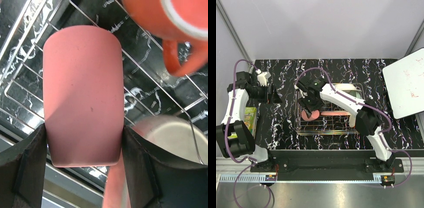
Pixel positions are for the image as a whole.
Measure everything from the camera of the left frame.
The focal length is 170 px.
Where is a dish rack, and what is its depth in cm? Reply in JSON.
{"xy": [13, 86], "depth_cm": 25.8}
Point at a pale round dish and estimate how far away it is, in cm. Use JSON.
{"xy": [173, 134], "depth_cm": 19.1}
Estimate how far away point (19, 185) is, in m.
0.07
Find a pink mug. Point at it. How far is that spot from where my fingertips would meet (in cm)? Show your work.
Where the fingertips would meet: pixel (86, 127), depth: about 14.9 cm
Pink mug: pixel (83, 96), depth: about 11.9 cm
Forward = object depth - fingertip depth = 11.9 - 14.9 = -3.0 cm
Right of the fingertips: about -0.2 cm
Down from the fingertips: about -2.6 cm
Distance = sqrt(forward^2 + right^2 + down^2) = sqrt((-3.0)^2 + (-0.2)^2 + (-2.6)^2) = 4.0 cm
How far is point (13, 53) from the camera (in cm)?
22.8
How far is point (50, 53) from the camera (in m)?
0.13
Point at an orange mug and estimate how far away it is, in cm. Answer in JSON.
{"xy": [182, 17], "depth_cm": 7.3}
